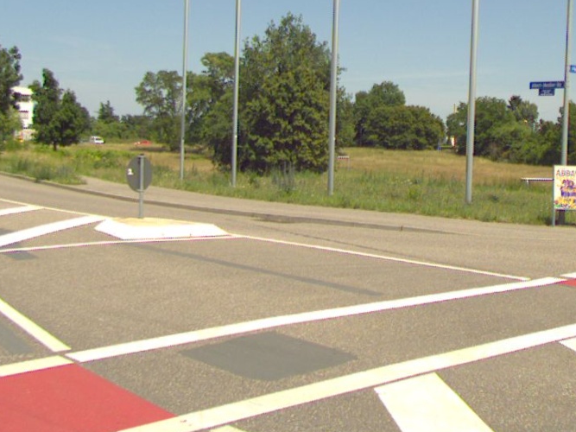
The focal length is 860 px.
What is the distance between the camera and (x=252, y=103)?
5703 centimetres

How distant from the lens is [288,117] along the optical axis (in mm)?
60522

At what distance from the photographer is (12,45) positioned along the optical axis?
41.7m

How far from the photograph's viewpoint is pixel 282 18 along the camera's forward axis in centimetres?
6754

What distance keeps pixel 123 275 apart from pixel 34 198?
1170cm

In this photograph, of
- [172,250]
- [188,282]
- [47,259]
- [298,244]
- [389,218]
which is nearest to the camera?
[188,282]

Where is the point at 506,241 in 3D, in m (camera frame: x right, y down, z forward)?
(3.59, 0.40, 14.14)

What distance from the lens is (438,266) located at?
10.8 metres

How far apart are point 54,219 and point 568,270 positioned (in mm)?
9125

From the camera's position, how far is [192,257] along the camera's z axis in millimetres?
10936

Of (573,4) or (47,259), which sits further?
(573,4)

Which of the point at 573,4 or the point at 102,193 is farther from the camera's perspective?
the point at 102,193

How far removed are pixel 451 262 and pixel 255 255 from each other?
2.55 meters

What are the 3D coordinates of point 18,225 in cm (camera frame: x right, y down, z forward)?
(-450, 13, 1449)

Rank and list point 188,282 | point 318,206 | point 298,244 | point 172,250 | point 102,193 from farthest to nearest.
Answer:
point 102,193 → point 318,206 → point 298,244 → point 172,250 → point 188,282

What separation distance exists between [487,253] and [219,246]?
12.4 ft

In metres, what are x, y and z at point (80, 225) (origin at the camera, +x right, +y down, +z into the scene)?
(-3.48, 0.15, 14.51)

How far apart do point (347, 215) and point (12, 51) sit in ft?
96.1

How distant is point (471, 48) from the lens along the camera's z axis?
850 inches

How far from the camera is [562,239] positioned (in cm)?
1490

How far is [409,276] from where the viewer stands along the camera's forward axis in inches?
385

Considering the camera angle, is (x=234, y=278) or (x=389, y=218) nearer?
(x=234, y=278)

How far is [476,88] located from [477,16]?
1.78 meters
